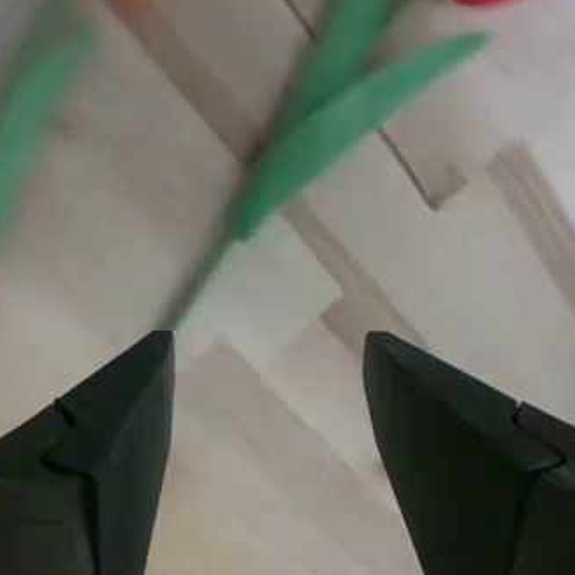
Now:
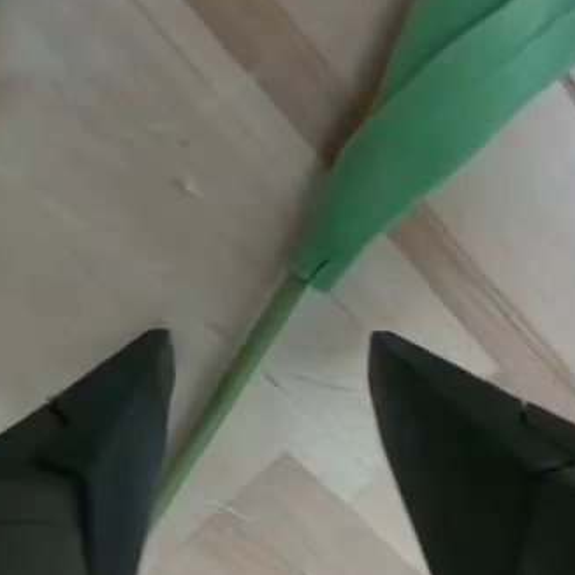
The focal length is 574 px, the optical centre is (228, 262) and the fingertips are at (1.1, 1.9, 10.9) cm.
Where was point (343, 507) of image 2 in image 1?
[259, 376]
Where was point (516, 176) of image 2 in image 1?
[351, 181]
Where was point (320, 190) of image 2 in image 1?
[242, 187]
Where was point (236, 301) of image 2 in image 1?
[195, 245]
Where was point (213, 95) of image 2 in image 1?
[185, 132]
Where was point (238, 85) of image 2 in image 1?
[199, 128]
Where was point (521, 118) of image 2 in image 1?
[354, 151]
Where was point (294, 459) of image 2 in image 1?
[226, 341]
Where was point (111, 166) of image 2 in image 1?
[131, 170]
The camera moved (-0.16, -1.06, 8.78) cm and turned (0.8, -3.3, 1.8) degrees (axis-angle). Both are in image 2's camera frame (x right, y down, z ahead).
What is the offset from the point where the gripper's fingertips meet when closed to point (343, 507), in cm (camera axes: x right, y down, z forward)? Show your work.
In image 1: (259, 376)
Lens distortion: small
Without the rotation = (259, 376) rotated by (-0.8, 3.3, -1.8) degrees = (296, 383)
Disparity in y = 383 - 507 = -124 px
Pixels from centre = 383 - 262 = 121 px
Depth = (focal length * move down - pixels from centre * move ahead) / disparity = (574 * (-1.06) - 121 * 8.78) / (-124) = (-608.44 - 1062.38) / (-124) = -1670.82 / (-124) = 13.5 cm
Right of the camera = (x - centre x) * depth / focal length = (343 - 228) * 13.5 / 574 = 2.7 cm
Down from the camera = (y - centre y) * depth / focal length = (507 - 262) * 13.5 / 574 = 5.8 cm
Offset = (right, down, depth) - fingertips = (2.7, 5.8, 13.5) - (1.1, 1.9, 10.9) = (1.6, 3.9, 2.6) cm
Between the fingers? no
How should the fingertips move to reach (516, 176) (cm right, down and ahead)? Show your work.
In image 1: (351, 181)
Lens distortion: small
Without the rotation = (351, 181) rotated by (-0.8, 3.3, -1.8) degrees = (383, 184)
Disparity in x = 383 - 516 = -133 px
Pixels from centre = 383 - 228 = 155 px
Depth = (focal length * move right - pixels from centre * move ahead) / disparity = (574 * (-0.16) - 155 * 8.78) / (-133) = (-91.84 - 1360.9) / (-133) = -1452.74 / (-133) = 10.9 cm
Right of the camera = (x - centre x) * depth / focal length = (516 - 228) * 10.9 / 574 = 5.5 cm
Down from the camera = (y - centre y) * depth / focal length = (176 - 262) * 10.9 / 574 = -1.6 cm
Offset = (right, down, depth) - fingertips = (5.5, -1.6, 10.9) - (1.1, 1.9, 10.9) = (4.4, -3.5, 0.0) cm
Between the fingers? no
